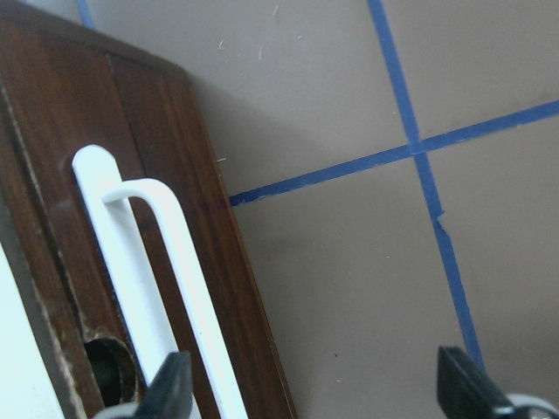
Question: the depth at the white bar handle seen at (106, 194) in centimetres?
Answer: About 18.7 cm.

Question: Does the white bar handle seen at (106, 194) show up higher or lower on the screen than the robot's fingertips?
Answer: Higher.

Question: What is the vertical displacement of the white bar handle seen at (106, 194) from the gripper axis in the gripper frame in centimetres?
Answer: 6.3 cm up.

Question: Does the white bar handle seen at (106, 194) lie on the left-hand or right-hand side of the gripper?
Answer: Left.

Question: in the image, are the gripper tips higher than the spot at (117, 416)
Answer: Yes.

